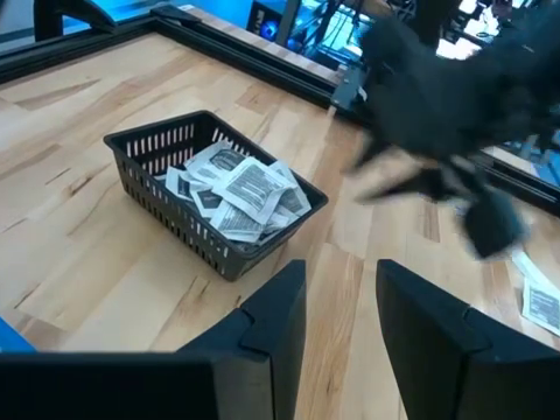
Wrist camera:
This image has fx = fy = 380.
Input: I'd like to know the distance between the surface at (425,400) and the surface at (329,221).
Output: ~33.7 cm.
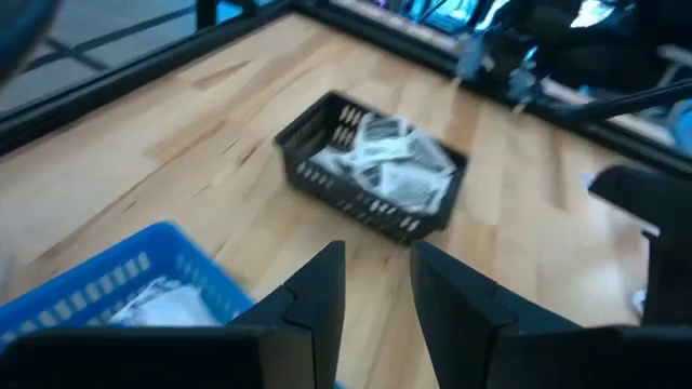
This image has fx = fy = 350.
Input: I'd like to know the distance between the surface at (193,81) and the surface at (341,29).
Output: ~31.2 cm.
